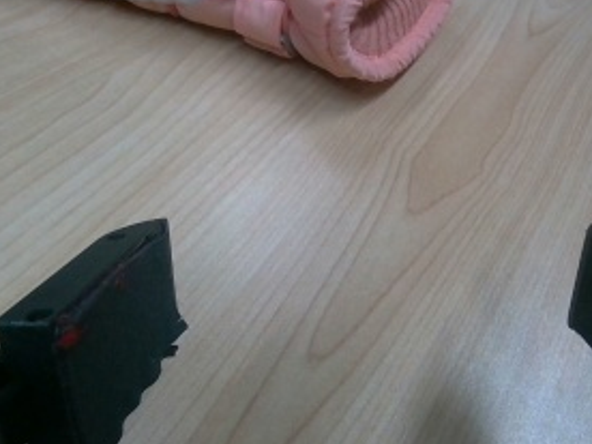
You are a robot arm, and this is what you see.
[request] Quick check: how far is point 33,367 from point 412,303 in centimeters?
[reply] Around 9.7 cm, point to point.
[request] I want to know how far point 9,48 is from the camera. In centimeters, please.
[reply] Approximately 20.4 cm.
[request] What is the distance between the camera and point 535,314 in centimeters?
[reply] 12.9 cm or so.
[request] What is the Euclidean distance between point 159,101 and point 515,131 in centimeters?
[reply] Best guess: 13.8 cm.
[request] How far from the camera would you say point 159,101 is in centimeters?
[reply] Maybe 18.3 cm.
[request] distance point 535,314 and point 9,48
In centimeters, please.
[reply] Best guess: 22.5 cm.
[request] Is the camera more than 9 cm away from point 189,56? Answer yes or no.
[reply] yes
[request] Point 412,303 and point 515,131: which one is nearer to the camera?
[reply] It's point 412,303.
